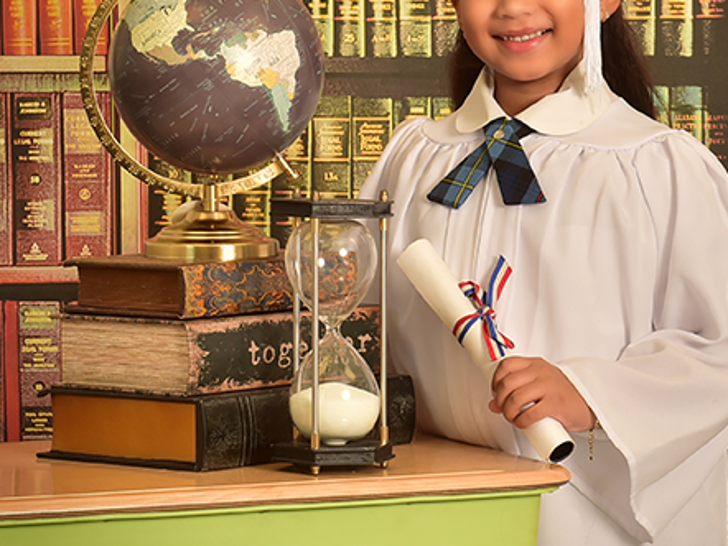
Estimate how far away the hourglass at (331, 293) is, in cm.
184.7
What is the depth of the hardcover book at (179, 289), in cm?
192.7
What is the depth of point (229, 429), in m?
1.897
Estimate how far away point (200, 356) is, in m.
1.914
